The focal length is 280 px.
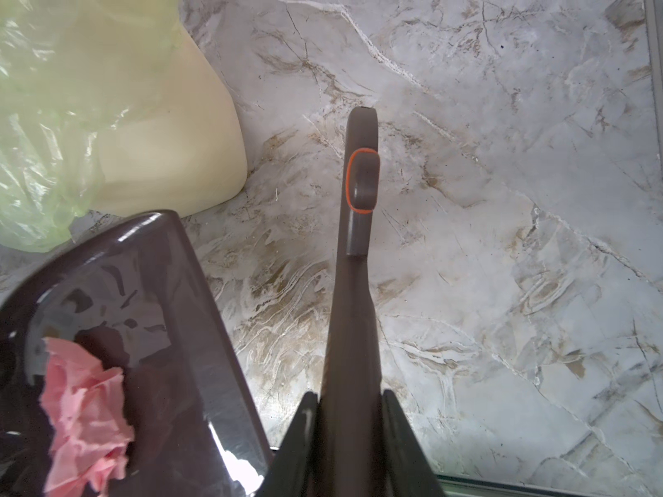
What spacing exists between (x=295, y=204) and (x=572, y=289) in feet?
1.180

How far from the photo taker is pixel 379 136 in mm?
385

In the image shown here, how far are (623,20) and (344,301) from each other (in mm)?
536

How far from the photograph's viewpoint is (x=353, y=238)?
5.93 inches

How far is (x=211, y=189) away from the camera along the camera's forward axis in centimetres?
36.1

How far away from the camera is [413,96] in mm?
384

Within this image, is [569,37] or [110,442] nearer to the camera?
[110,442]

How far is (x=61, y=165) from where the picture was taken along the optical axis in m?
0.197

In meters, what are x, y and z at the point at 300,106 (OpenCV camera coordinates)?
(-0.045, -0.197, 0.416)

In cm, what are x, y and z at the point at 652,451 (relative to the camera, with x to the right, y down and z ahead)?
(34.3, 20.2, 27.8)

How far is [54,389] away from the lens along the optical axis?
0.531 ft

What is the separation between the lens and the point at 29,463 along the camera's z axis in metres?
0.171

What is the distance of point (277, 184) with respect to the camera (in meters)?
0.405

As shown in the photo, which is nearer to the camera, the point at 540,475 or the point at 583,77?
the point at 540,475

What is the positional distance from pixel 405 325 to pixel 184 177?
0.992 feet

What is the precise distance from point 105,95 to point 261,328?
275mm

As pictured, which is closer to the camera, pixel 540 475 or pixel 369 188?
pixel 369 188

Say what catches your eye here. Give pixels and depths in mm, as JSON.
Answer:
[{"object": "brown brush", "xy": [359, 180], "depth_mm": 138}]
